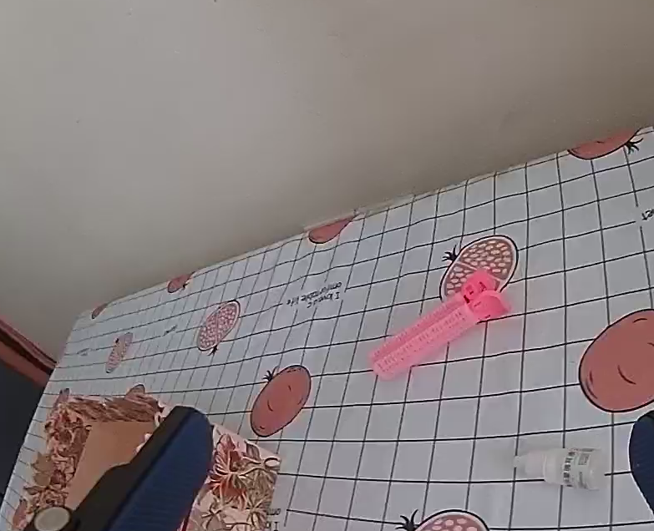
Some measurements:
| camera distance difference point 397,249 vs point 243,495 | 105 mm. |
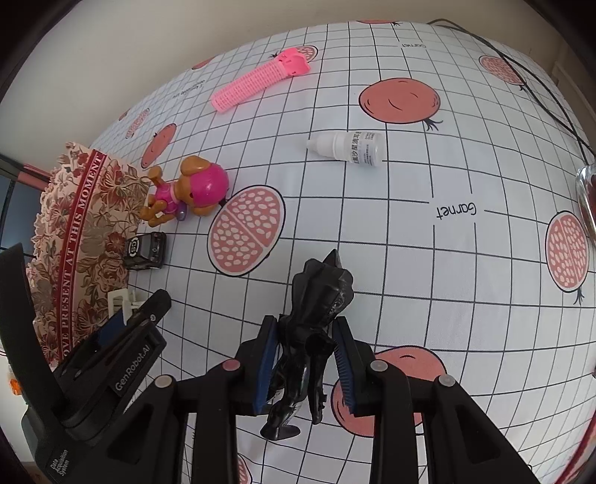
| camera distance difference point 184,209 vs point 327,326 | 50 mm. |
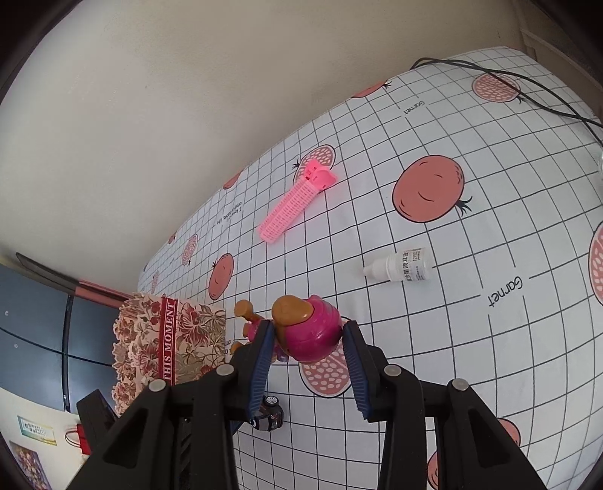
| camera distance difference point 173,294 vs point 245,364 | 367 mm. |
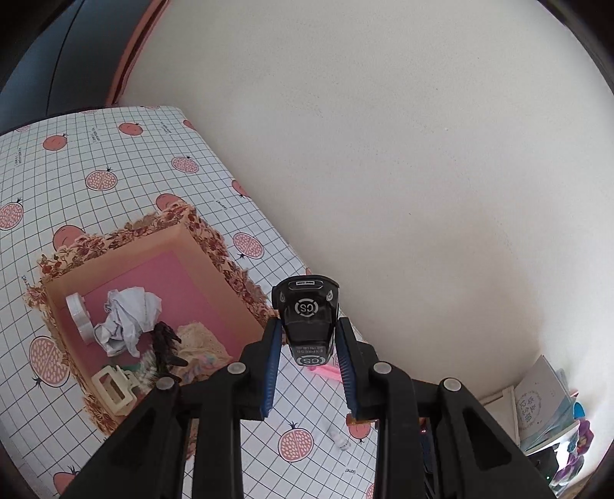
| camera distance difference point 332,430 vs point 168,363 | 151 mm. |
